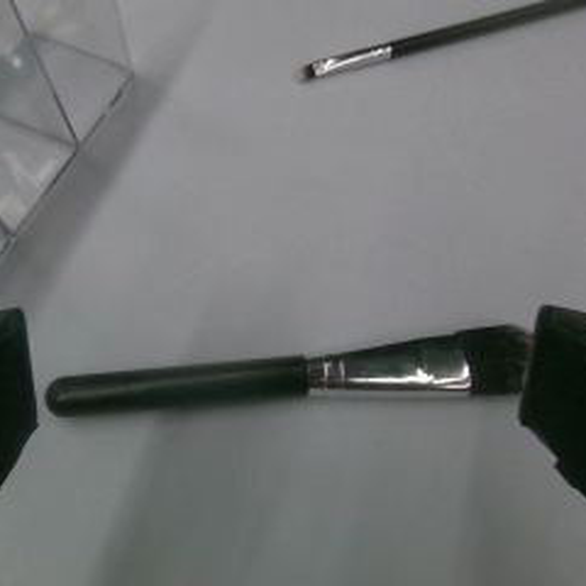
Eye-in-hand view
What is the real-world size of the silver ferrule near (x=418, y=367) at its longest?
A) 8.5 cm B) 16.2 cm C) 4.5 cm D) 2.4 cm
C
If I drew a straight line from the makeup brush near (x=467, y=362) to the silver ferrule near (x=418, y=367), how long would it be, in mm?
14 mm
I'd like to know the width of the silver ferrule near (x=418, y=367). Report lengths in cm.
1.3 cm
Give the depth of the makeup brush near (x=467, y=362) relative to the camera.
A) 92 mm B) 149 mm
B
